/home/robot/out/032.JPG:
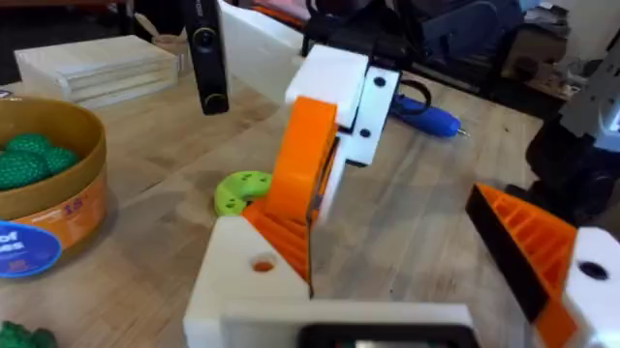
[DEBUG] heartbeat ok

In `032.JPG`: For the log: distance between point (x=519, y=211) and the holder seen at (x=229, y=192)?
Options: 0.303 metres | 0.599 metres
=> 0.303 metres
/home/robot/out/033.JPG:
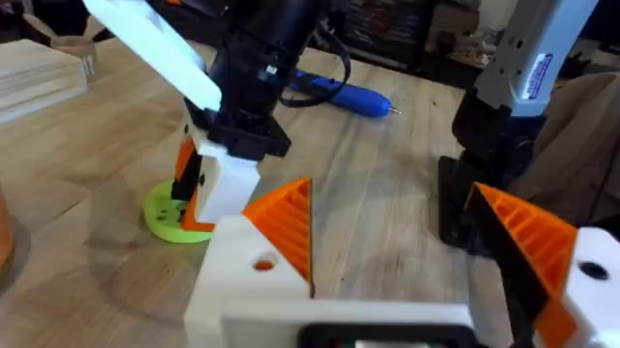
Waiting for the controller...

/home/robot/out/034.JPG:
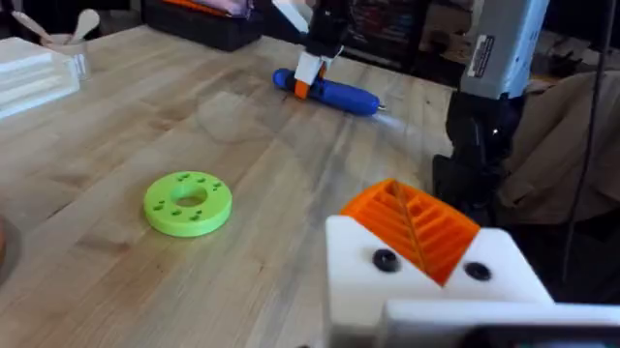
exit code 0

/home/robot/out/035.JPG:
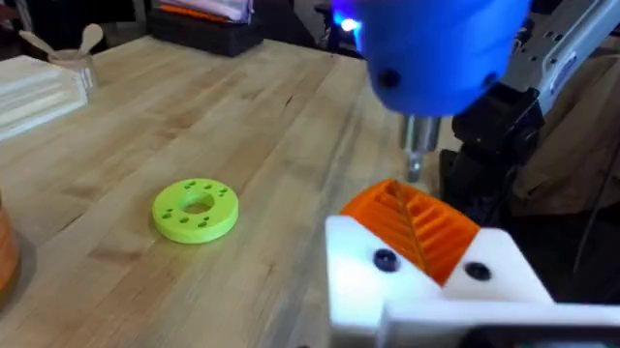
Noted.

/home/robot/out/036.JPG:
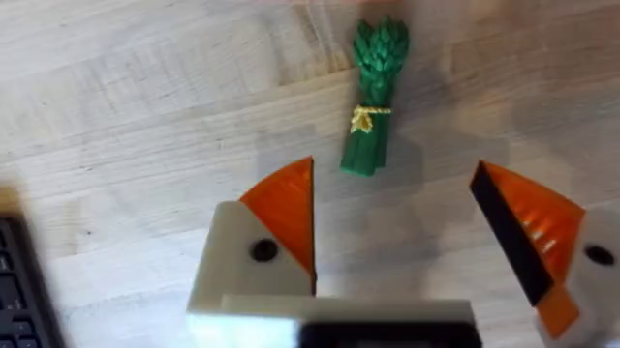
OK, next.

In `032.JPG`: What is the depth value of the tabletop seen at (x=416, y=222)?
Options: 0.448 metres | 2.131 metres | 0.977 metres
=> 0.448 metres
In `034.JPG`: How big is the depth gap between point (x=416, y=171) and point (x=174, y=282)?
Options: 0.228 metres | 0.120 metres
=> 0.228 metres
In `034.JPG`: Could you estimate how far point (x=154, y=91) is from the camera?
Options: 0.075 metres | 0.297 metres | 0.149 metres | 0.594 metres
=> 0.594 metres
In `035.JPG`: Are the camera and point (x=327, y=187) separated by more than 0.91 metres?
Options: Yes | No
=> No
